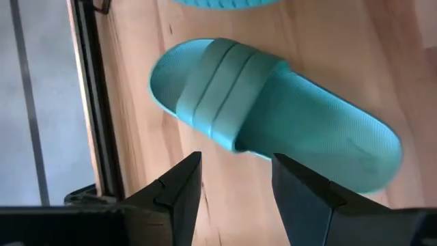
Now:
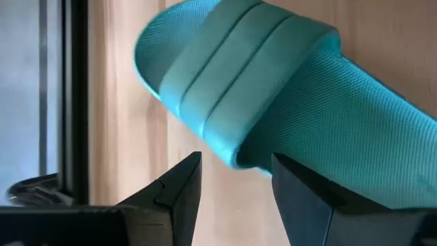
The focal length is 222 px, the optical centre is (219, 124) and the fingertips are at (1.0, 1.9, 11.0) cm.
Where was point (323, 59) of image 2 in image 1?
[280, 75]
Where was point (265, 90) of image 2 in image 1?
[246, 101]
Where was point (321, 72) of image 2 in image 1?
[280, 83]
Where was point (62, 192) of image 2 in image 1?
[106, 195]
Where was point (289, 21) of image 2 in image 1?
[254, 56]
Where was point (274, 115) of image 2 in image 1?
[253, 115]
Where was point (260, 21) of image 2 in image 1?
[236, 58]
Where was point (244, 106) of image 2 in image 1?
[235, 113]
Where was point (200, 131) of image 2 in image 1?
[208, 132]
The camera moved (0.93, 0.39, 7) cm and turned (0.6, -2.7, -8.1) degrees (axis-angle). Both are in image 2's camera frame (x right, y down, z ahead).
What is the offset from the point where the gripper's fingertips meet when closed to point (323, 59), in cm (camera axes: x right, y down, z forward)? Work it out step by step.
Same point in image 1: (280, 75)
Lens distortion: small
Corrected for the turn = (280, 75) rotated by (-0.6, 2.7, 8.1) degrees = (297, 87)
Disparity in y = 87 - 59 = 28 px
Pixels from centre = 87 - 124 = -37 px
Depth = (focal length · move down - pixels from centre · move ahead) / disparity = (222 · 0.39 - (-37) · 7) / 28 = (86.58 - (-259)) / 28 = 345.58 / 28 = 12.3 cm
Right of the camera = (x - centre x) · depth / focal length = (323 - 219) · 12.3 / 222 = 5.8 cm
Down from the camera = (y - centre y) · depth / focal length = (59 - 124) · 12.3 / 222 = -3.6 cm
From the fingertips = (right, down, depth) - fingertips = (5.8, -3.6, 12.3) - (1.0, 1.9, 11.0) = (4.8, -5.5, 1.3) cm
Would closing now pinch that exact spot? no
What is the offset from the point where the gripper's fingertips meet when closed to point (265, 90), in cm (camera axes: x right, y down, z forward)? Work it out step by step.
Same point in image 1: (246, 101)
Lens distortion: small
Corrected for the turn = (246, 101) rotated by (-0.6, 2.7, 8.1) degrees = (259, 108)
Disparity in y = 108 - 90 = 18 px
Pixels from centre = 108 - 124 = -16 px
Depth = (focal length · move down - pixels from centre · move ahead) / disparity = (222 · 0.39 - (-16) · 7) / 18 = (86.58 - (-112)) / 18 = 198.58 / 18 = 11.0 cm
Right of the camera = (x - centre x) · depth / focal length = (265 - 219) · 11.0 / 222 = 2.3 cm
Down from the camera = (y - centre y) · depth / focal length = (90 - 124) · 11.0 / 222 = -1.7 cm
From the fingertips = (right, down, depth) - fingertips = (2.3, -1.7, 11.0) - (1.0, 1.9, 11.0) = (1.3, -3.6, 0.0) cm
Would closing now pinch that exact spot? no
